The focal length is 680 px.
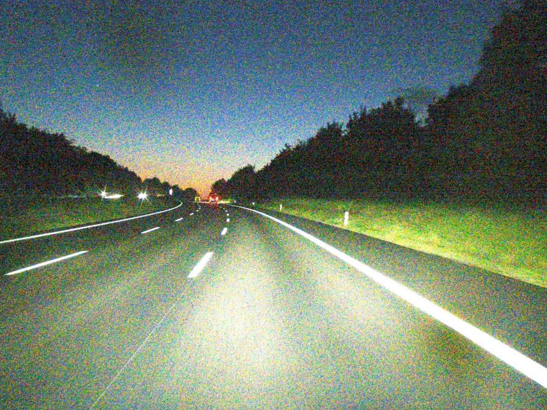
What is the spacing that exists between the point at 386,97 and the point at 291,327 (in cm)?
5785

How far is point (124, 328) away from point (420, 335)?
3563 millimetres

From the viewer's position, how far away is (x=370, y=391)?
18.3 feet

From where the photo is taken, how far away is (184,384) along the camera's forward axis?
18.7ft

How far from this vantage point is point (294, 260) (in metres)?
17.9

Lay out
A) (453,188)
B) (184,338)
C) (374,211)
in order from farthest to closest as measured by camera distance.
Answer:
(374,211), (453,188), (184,338)

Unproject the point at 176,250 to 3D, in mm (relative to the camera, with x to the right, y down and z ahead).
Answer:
(-3021, 1351, 21105)

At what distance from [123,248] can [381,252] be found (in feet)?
27.3

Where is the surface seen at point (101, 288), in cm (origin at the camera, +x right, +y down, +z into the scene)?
(-304, 141, 1197)

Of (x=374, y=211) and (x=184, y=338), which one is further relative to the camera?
(x=374, y=211)

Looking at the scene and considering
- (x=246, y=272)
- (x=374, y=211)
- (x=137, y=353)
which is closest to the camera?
(x=137, y=353)

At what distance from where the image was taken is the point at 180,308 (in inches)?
385

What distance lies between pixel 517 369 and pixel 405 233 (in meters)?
22.9

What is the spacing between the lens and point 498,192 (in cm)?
2569

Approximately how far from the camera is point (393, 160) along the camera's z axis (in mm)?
47074

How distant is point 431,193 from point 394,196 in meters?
7.23

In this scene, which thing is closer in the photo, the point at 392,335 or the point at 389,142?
the point at 392,335

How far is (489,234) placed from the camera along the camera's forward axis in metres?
23.6

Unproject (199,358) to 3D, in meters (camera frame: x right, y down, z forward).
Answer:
(-0.73, 1.43, 6.67)

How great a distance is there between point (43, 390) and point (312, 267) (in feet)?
35.9

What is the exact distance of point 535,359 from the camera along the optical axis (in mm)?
6746

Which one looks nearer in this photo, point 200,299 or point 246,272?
point 200,299

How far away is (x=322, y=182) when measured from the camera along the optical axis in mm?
76272
